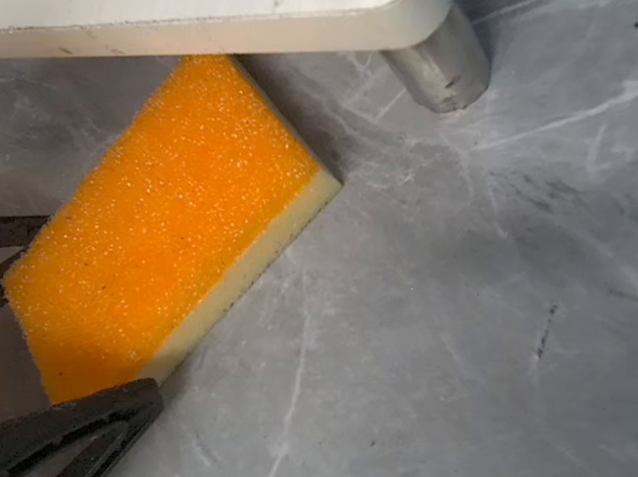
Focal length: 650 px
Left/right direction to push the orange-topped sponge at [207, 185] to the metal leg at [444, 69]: right.
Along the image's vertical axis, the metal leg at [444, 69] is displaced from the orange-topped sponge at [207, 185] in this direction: up.
